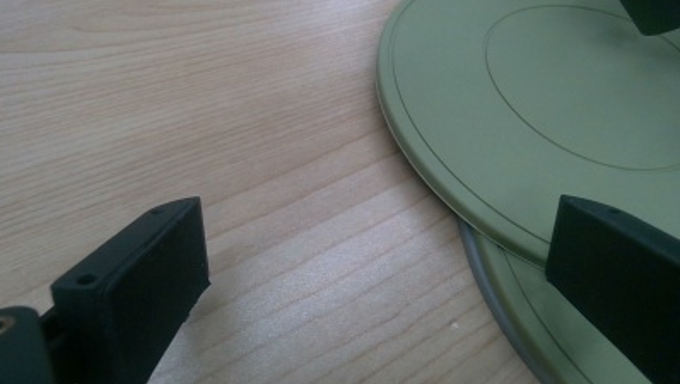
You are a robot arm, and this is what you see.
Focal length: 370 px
how far is the point at x=328, y=123 from the point at x=448, y=75 in real life
In cm, please. Number only. 4.6
The point at x=269, y=104 to the point at x=439, y=234, how far, in cm? Number only. 7.7
Estimate depth: the point at x=631, y=333. In cm, please. Number only. 6.9
Please compute the straight-line distance between the point at x=11, y=234 and the point at x=631, y=333. In cm, please. Number only. 15.8
The point at x=11, y=234 — depth, in cm? Number only. 10.9
